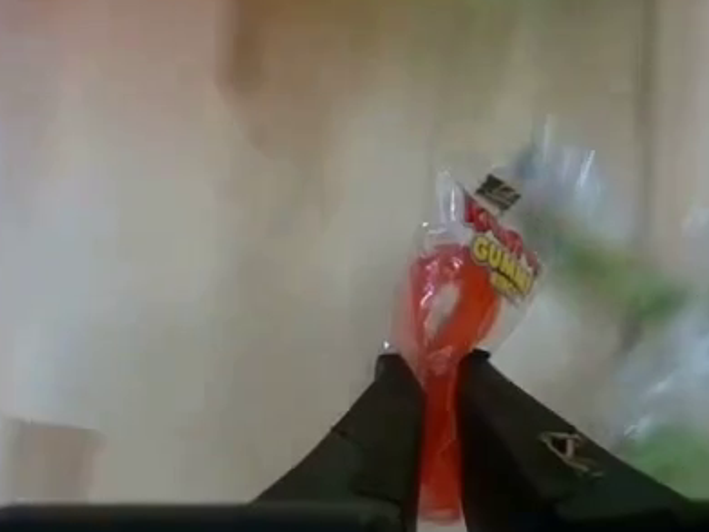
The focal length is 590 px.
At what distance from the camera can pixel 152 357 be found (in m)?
0.163

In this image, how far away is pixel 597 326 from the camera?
0.152m

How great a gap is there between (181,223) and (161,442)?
0.197 ft

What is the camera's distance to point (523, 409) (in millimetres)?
80

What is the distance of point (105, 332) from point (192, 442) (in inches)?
1.54

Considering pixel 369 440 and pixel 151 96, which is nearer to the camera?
pixel 369 440

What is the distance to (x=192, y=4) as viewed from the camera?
0.572ft

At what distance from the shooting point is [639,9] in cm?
16.2

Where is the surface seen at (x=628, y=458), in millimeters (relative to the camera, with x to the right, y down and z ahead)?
(72, 50, 148)

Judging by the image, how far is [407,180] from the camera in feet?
0.532

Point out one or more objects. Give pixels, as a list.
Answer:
- red gummy packet (454, 317)

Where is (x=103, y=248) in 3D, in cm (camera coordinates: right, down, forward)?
(-7.0, -0.5, 16.8)

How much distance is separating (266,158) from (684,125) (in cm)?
11.6

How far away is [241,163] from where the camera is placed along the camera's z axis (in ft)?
0.548

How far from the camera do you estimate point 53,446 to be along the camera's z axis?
162 mm
